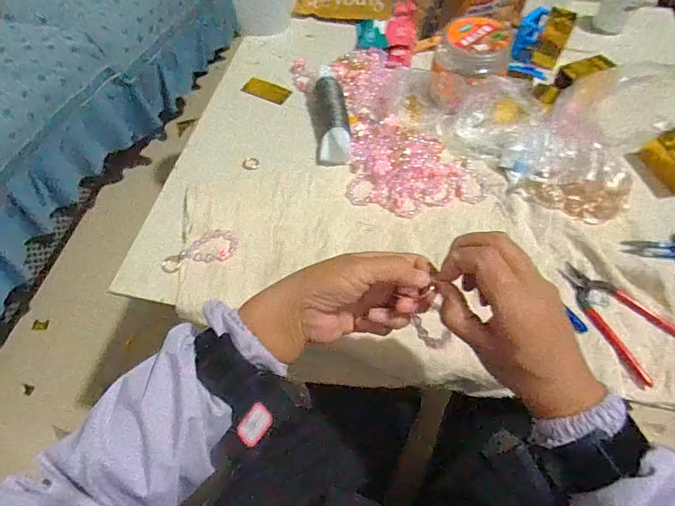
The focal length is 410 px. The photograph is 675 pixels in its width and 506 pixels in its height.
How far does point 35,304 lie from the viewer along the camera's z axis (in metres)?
1.034

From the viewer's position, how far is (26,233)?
903mm

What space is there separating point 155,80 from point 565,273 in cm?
115.3

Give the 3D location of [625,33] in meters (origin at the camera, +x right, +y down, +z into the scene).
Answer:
(0.522, -0.399, 0.778)

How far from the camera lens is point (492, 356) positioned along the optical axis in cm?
30.4

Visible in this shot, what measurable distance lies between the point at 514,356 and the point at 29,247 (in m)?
1.047

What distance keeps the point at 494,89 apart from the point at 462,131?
0.247 ft

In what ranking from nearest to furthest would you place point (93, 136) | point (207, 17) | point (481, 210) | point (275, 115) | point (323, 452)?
1. point (323, 452)
2. point (481, 210)
3. point (275, 115)
4. point (93, 136)
5. point (207, 17)

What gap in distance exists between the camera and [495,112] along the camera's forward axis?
0.642m

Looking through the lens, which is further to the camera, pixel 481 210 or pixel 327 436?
pixel 481 210

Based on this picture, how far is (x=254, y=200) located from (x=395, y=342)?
273 mm

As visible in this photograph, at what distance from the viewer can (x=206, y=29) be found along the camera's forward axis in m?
1.343

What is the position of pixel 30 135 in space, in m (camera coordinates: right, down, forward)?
(-0.671, -0.257, 0.865)

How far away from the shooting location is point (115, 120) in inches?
41.96

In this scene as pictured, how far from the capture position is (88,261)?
1113mm

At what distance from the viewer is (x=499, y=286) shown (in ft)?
0.932

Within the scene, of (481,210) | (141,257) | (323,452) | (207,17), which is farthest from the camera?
(207,17)

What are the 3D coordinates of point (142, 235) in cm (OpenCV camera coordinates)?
(-25.7, -2.3, 52.9)

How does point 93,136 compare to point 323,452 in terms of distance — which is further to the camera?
point 93,136

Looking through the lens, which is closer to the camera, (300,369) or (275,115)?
(300,369)

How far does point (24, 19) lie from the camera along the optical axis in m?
0.980

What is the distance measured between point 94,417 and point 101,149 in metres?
0.964

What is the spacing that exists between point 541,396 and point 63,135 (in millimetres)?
1096
